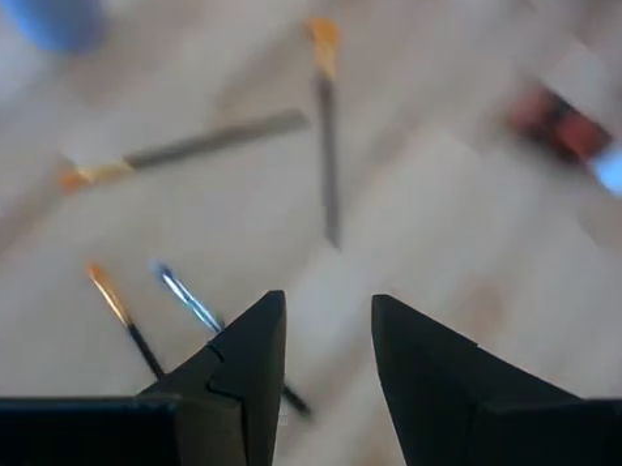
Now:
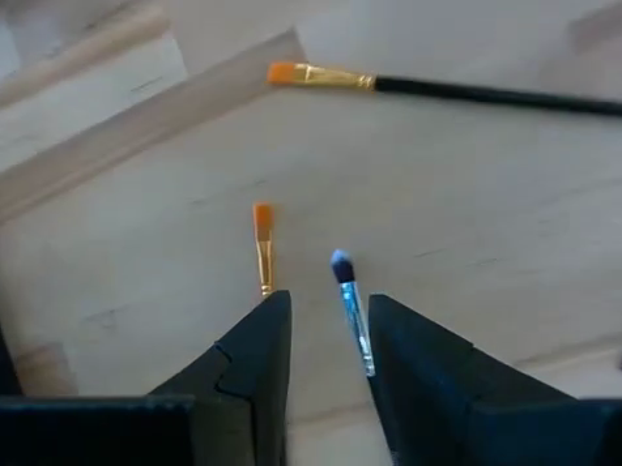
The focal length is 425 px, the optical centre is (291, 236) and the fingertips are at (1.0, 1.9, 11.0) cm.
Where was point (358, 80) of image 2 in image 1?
[122, 167]
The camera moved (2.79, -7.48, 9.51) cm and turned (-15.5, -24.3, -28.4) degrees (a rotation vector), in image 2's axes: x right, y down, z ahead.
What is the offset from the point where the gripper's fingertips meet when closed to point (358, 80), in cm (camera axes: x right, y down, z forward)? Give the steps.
Match in image 1: (122, 167)
Lens distortion: small
With the camera's turn undone = (122, 167) rotated by (15.5, 24.3, 28.4) degrees = (381, 18)
Disparity in y = 18 - 80 = -62 px
Pixels from centre = 18 - 236 = -218 px
Depth = (focal length * move down - pixels from centre * move ahead) / disparity = (425 * (-7.48) - (-218) * 9.51) / (-62) = (-3179 - (-2073.18)) / (-62) = -1105.82 / (-62) = 17.8 cm
Right of the camera = (x - centre x) * depth / focal length = (358 - 291) * 17.8 / 425 = 2.8 cm
Down from the camera = (y - centre y) * depth / focal length = (80 - 236) * 17.8 / 425 = -6.5 cm
From the fingertips = (right, down, depth) - fingertips = (2.8, -6.5, 17.8) - (1.0, 1.9, 11.0) = (1.8, -8.4, 6.8) cm
Between the fingers? no
